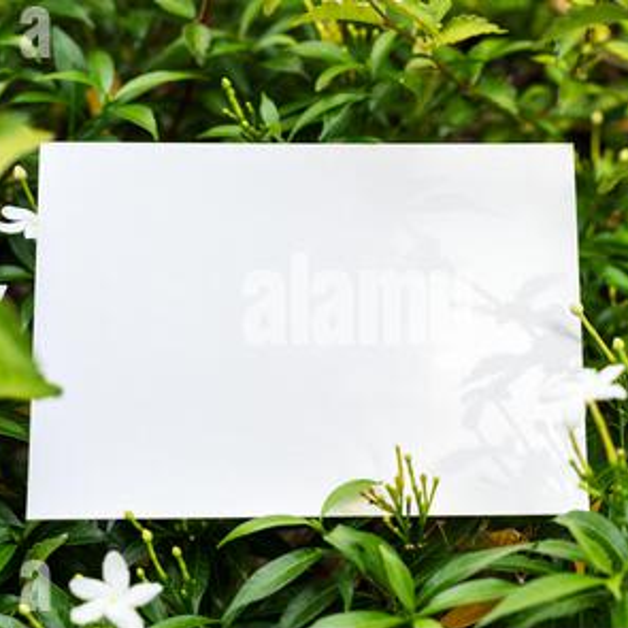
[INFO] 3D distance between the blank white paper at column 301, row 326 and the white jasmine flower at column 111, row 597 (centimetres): 12.6
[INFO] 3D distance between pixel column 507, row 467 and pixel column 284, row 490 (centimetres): 8.6
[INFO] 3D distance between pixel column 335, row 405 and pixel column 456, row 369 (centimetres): 4.9
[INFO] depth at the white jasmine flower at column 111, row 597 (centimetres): 55.1
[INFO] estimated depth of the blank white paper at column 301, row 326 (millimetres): 602
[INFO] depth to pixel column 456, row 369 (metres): 0.603
